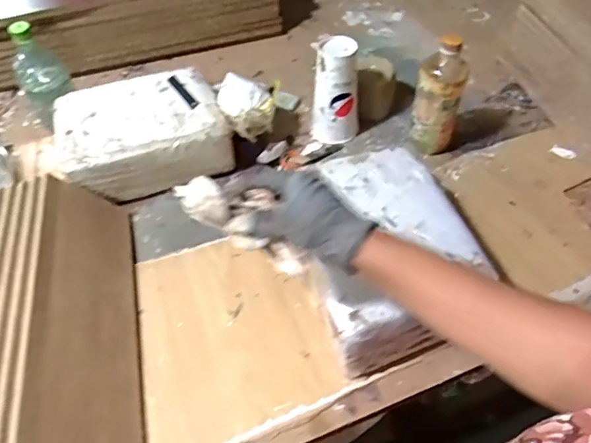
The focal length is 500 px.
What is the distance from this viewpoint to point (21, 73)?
838mm

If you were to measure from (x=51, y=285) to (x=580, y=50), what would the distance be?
33.63 inches

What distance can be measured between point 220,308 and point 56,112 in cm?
44.7

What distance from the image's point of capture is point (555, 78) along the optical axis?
86.5 cm

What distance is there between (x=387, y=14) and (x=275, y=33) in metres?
0.292

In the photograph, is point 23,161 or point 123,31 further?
point 123,31

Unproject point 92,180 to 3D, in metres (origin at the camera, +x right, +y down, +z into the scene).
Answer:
(-0.314, -0.063, 0.768)

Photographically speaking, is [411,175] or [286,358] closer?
[286,358]

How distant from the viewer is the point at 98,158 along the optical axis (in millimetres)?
749

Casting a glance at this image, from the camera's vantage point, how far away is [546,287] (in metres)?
0.707

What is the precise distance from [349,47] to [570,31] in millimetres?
378

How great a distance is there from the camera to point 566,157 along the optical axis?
85.7 centimetres

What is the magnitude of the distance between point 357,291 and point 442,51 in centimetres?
42.5

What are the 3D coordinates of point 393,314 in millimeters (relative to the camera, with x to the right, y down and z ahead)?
(105, 100, 532)

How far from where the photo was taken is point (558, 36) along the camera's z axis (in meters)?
0.865

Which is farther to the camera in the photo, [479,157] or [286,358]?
[479,157]

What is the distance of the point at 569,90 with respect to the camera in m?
0.828

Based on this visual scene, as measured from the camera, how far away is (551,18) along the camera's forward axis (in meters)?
0.906

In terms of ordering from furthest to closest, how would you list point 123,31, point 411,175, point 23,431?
point 123,31
point 411,175
point 23,431

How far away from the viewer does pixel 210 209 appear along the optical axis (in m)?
0.461

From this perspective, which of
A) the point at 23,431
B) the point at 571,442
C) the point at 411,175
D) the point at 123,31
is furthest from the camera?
the point at 123,31

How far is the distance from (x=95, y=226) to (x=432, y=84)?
552mm

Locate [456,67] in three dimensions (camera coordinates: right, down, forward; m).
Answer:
(0.248, -0.238, 0.770)
